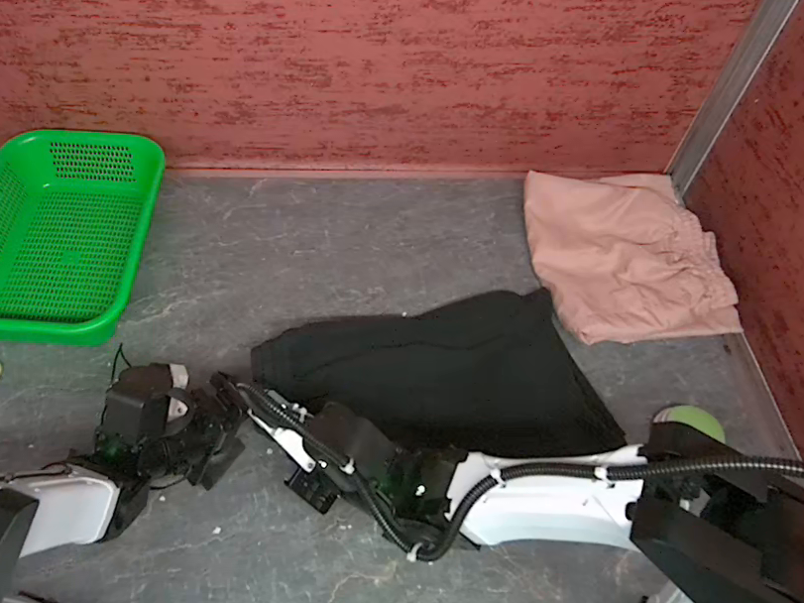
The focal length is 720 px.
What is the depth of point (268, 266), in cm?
111.8
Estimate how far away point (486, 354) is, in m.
1.013
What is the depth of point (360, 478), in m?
0.647
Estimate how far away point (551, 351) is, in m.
1.016
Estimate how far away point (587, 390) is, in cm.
96.7
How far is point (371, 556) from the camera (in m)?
0.843
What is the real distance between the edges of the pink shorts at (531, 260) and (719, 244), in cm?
29.0
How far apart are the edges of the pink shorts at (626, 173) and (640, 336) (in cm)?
29.7
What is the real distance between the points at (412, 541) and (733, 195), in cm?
83.4
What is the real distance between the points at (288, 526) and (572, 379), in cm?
42.9
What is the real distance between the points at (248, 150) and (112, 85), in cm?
24.7
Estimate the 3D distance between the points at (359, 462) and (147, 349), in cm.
47.4
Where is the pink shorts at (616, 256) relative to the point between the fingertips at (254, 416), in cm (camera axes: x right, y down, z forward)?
53.5, -19.8, 18.2
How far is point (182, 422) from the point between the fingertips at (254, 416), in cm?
12.3
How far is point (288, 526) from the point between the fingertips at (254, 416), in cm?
13.7
